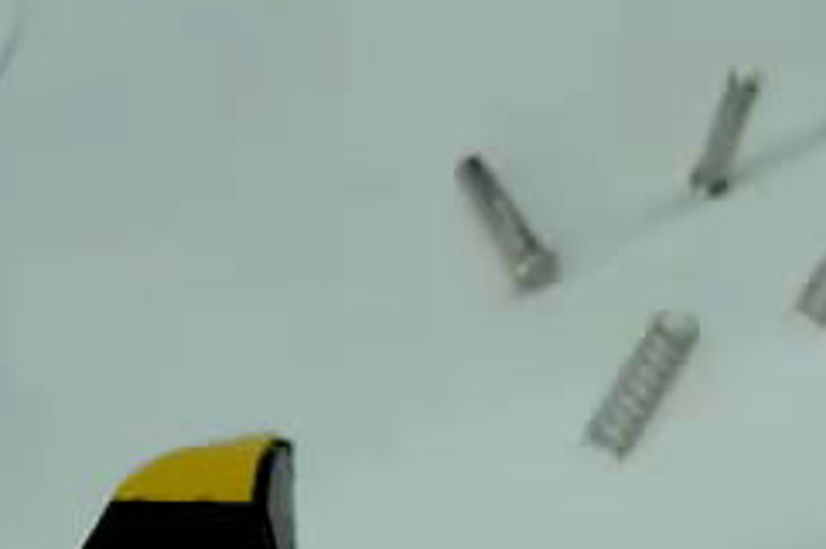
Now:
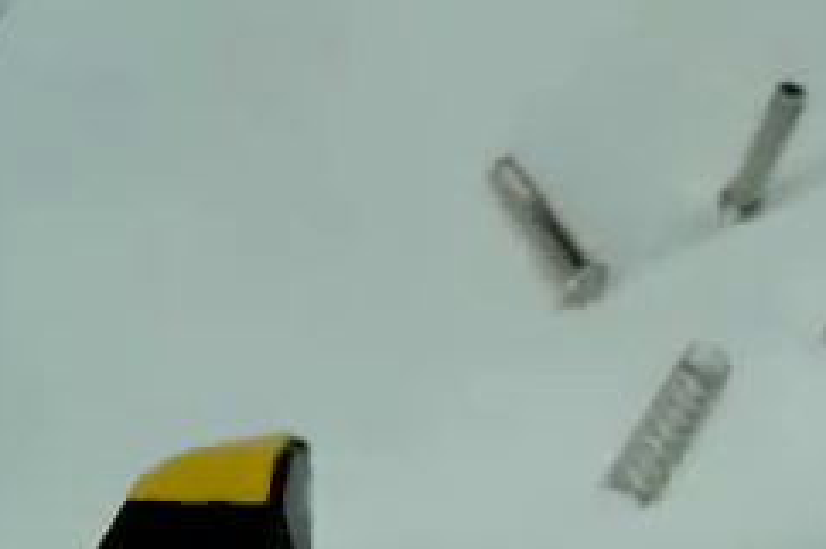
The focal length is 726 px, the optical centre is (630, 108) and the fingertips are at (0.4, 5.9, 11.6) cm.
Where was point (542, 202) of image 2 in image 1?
[505, 197]
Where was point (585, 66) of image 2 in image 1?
[553, 68]
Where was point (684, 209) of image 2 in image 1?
[650, 195]
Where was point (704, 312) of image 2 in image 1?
[674, 287]
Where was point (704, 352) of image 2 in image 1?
[676, 318]
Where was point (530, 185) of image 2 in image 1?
[494, 182]
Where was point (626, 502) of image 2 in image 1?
[602, 457]
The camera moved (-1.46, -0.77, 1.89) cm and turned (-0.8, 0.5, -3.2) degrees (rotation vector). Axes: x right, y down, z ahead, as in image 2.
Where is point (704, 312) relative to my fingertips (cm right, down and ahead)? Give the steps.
Match in image 1: (674, 287)
Lens distortion: small
Corrected for the turn = (674, 287) rotated by (0.8, -0.5, 3.2) degrees = (658, 278)
Parallax in x = 658 − 704 = -46 px
Pixels from centre = 658 − 630 = 28 px
Depth = (focal length × move right − pixels from centre × move ahead) ÷ parallax = (726 × (-1.46) − 28 × 1.89) ÷ (-46) = (-1059.96 − 52.92) ÷ (-46) = -1112.88 ÷ (-46) = 24.2 cm
Right of the camera ≈ 2.5 cm
Down from the camera ≈ 7.0 cm
Offset = (right, down, depth) − fingertips = (2.5, 7.0, 24.2) − (0.4, 5.9, 11.6) = (2.1, 1.1, 12.6) cm
Between the fingers? no
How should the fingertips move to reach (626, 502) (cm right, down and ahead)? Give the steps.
Match in image 1: (602, 457)
Lens distortion: too large to triangulate
Depth by eye ≈ 18.1 cm
Right of the camera ≈ -0.1 cm
Down from the camera ≈ 11.0 cm
Offset = (right, down, depth) − fingertips = (-0.1, 11.0, 18.1) − (0.4, 5.9, 11.6) = (-0.5, 5.1, 6.5) cm
Between the fingers? no
